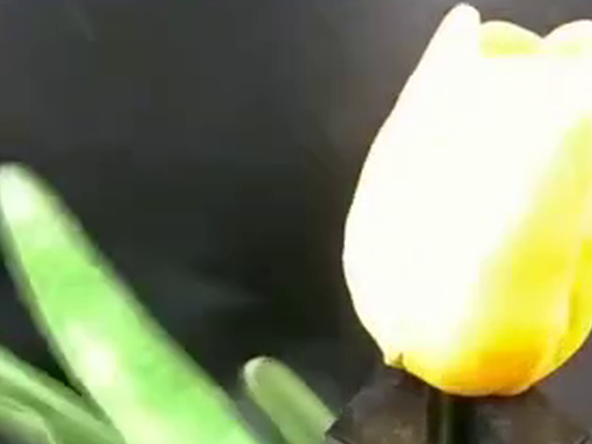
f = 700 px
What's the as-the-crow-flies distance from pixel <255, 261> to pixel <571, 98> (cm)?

They're about 8.6 centimetres apart.

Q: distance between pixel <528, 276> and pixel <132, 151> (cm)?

9.5 centimetres

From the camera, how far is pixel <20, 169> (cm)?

It's roughly 15.2 centimetres from the lens.

